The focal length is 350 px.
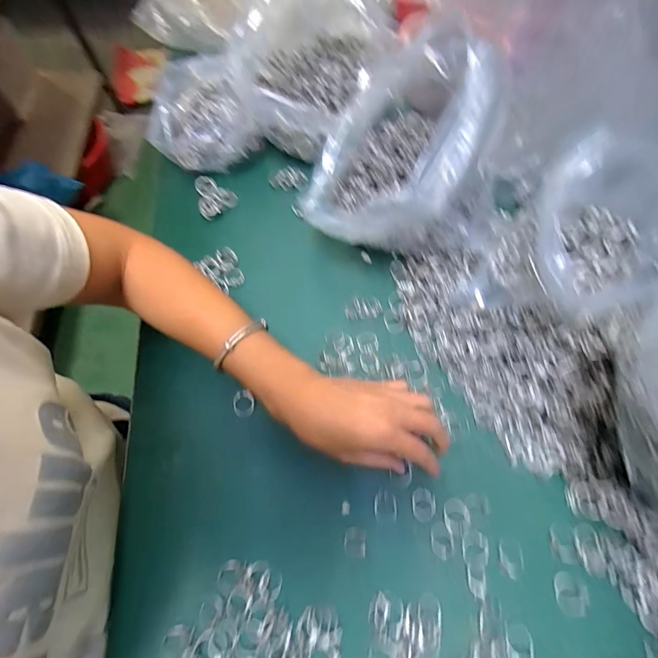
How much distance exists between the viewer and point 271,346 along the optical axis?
298 mm

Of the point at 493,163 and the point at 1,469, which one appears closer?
the point at 1,469

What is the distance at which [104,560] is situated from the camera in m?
0.267

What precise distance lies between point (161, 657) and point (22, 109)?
1.729 metres

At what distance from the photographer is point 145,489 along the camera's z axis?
33.0 cm

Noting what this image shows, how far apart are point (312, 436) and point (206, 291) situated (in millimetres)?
158

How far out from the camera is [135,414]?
0.332 m

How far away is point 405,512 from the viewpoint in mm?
313

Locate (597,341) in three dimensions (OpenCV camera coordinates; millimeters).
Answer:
(218, 10, 285)

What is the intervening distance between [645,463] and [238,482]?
12.71 inches

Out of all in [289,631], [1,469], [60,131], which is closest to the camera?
[1,469]

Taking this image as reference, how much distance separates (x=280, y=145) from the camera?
0.475m

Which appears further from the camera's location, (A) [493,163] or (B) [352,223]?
(A) [493,163]

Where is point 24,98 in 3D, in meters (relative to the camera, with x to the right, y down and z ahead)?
(-1.064, -0.806, 1.227)

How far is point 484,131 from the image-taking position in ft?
0.982

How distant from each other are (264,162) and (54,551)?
0.454 metres

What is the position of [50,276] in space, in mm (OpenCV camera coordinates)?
(-193, -36, 243)

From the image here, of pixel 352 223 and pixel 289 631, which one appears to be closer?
pixel 289 631

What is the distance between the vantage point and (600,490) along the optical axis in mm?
305

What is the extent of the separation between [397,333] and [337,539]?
21.1 centimetres

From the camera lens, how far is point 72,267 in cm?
25.3

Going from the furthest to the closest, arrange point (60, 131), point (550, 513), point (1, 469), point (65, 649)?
1. point (60, 131)
2. point (550, 513)
3. point (65, 649)
4. point (1, 469)

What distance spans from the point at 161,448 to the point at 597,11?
73.7 centimetres
